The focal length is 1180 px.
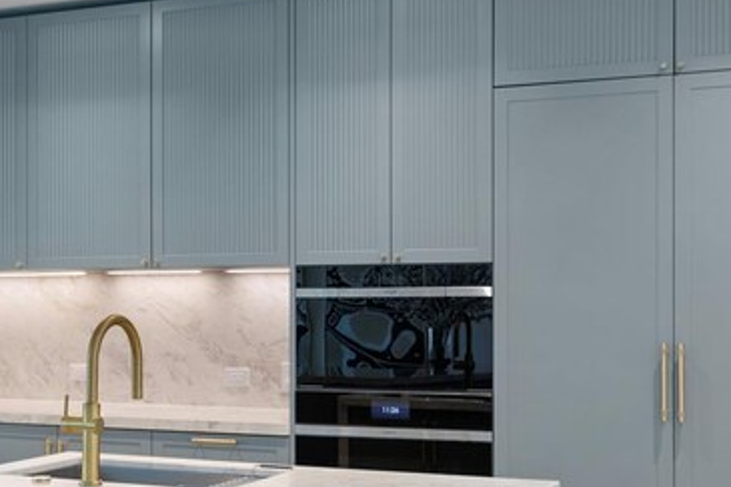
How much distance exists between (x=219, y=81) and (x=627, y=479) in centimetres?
218

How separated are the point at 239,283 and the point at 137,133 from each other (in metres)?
0.80

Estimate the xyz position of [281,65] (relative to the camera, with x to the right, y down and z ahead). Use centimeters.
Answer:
(-33, -69, 460)

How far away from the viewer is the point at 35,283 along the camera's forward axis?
5.52 metres

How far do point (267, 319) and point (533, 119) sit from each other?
5.05ft

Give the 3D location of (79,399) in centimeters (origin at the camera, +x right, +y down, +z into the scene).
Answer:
(-130, 71, 525)

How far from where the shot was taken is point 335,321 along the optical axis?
4.39 meters

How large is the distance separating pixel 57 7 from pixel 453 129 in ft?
6.12

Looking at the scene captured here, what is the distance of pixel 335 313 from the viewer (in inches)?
173

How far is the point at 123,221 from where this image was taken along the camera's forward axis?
485 centimetres

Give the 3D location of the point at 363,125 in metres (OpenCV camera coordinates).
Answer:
(-0.01, -0.44, 4.45)

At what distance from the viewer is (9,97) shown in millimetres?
5095

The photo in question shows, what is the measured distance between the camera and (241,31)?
4.68 meters

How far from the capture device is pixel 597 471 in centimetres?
407

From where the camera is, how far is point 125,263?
15.9ft

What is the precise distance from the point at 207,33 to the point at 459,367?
1.69 m

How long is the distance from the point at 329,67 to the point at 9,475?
2.13 metres

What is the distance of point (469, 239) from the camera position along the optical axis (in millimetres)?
4268
